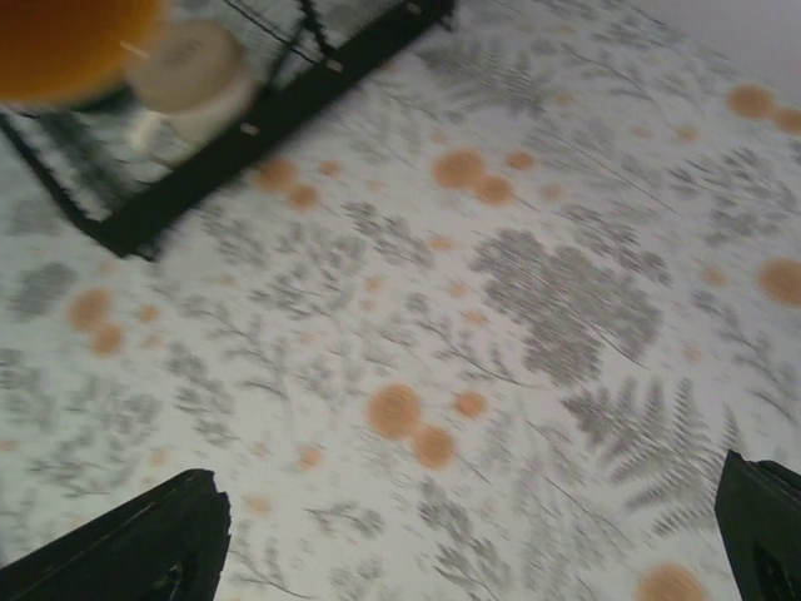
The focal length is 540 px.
**distance gripper fingertips→the mug seen at (192,80)?**
43.6cm

**What is the projected distance from the fingertips to the rack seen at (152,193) along the approach direction?**
35.4cm

**The rack on the left side of the tool?**
Yes

